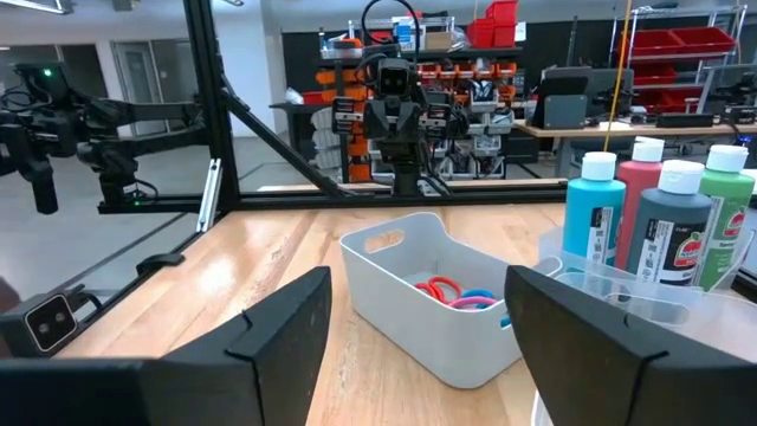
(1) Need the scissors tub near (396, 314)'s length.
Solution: That's around 206 millimetres.
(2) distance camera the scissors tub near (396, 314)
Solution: The scissors tub near (396, 314) sits about 344 millimetres away.
